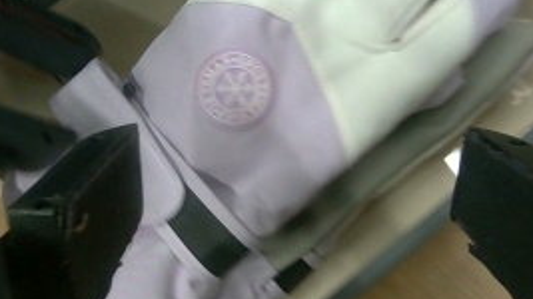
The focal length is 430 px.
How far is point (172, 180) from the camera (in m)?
0.158
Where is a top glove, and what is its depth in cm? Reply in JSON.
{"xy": [318, 38], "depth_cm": 16.1}
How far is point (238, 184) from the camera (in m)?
0.162
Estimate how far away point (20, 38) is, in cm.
16.1
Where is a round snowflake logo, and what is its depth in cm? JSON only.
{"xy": [236, 82], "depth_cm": 16.1}
